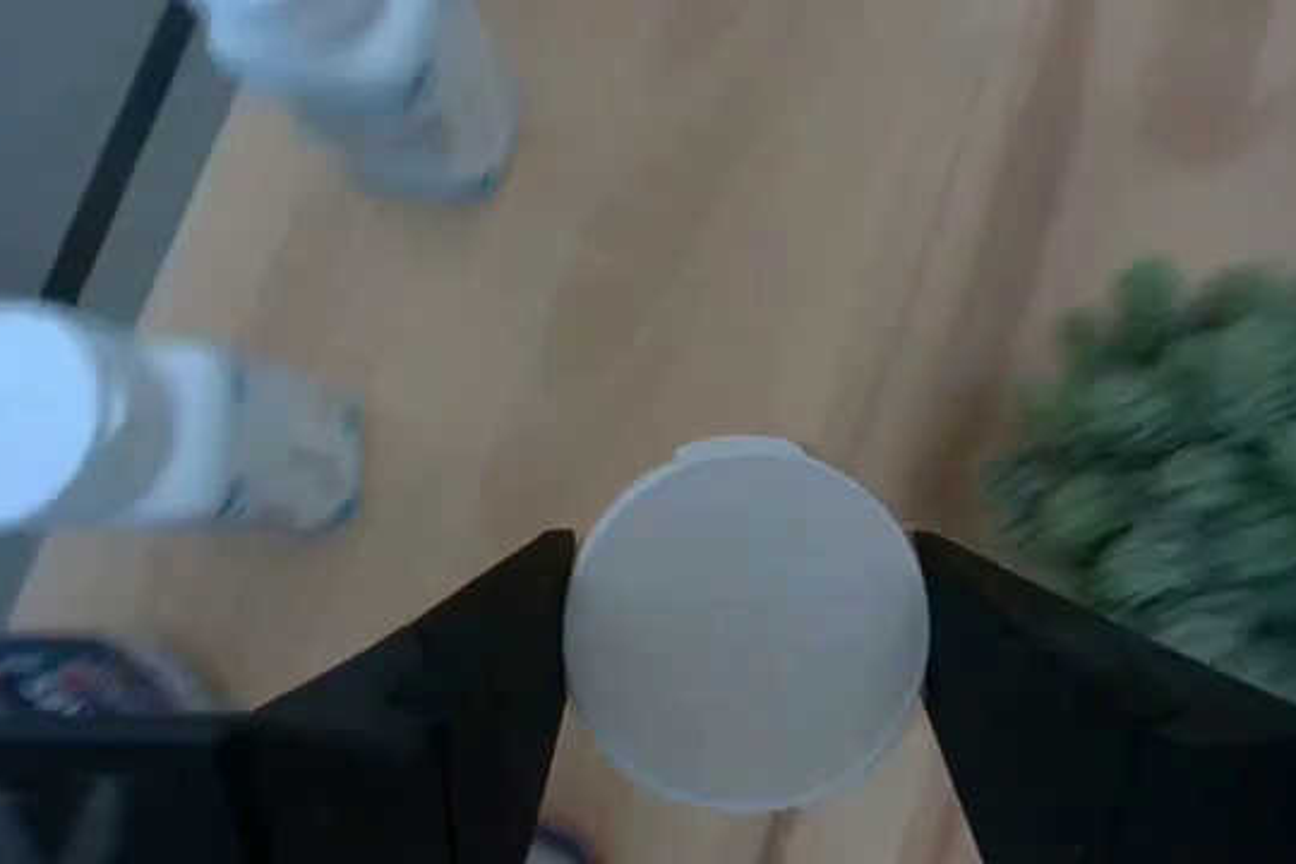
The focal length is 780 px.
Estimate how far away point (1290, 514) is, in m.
0.204
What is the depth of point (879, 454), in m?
0.345
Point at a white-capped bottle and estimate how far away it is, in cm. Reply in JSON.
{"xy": [82, 428], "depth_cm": 13.0}
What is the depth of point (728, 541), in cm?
9.4
